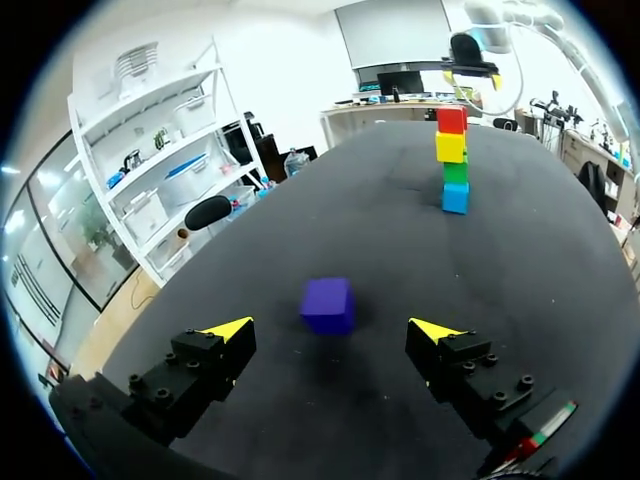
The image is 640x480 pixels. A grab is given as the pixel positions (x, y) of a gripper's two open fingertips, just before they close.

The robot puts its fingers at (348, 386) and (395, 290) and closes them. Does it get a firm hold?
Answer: No

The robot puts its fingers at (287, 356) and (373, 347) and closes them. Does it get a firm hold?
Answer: No

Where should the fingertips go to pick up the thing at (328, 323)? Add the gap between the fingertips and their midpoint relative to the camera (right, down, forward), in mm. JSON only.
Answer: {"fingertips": [[299, 314], [367, 310]], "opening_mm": 54, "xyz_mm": [2, 52, 155]}

